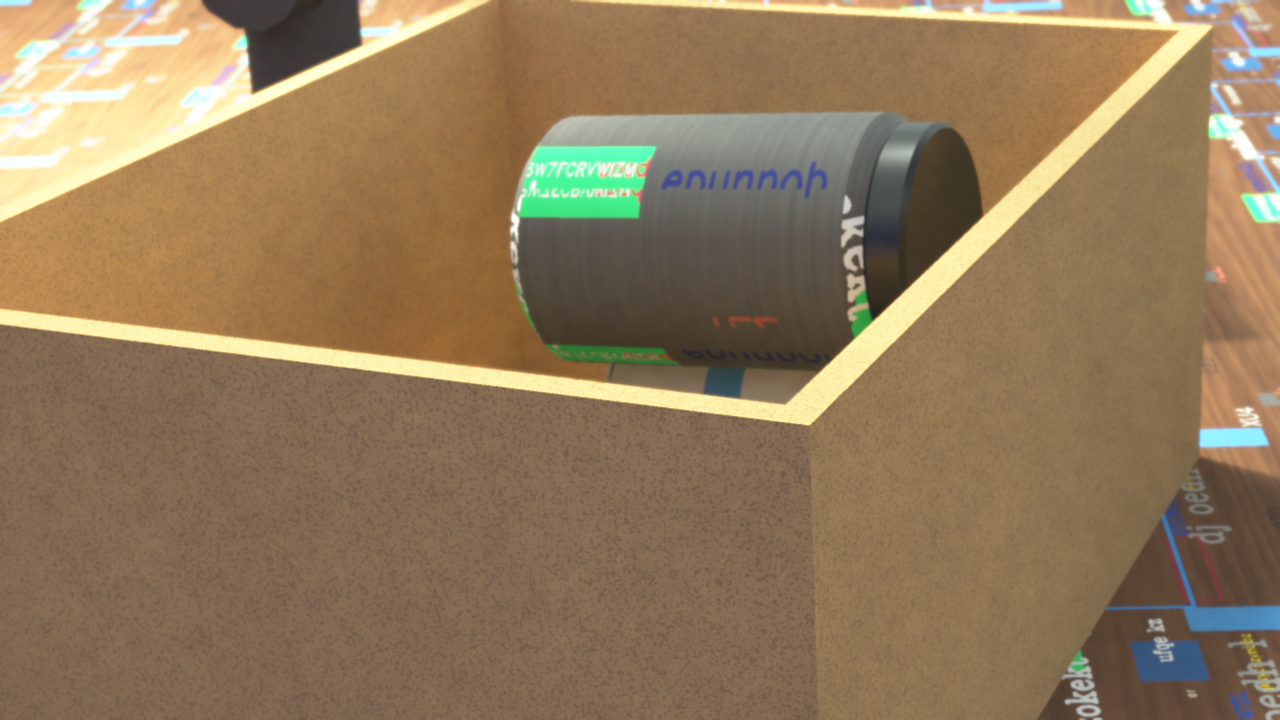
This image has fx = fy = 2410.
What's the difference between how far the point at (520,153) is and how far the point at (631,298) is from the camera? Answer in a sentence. Behind the point at (631,298), at a greater camera distance, sits the point at (520,153), by 19.3 centimeters.
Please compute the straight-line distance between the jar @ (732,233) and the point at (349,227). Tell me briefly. Straight-line distance, the jar @ (732,233) to the point at (349,227): 17.8 centimeters.
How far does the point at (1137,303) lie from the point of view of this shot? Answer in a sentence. The scene depth at the point at (1137,303) is 81.6 centimeters.
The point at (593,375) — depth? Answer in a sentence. The distance from the camera to the point at (593,375) is 103.4 centimeters.
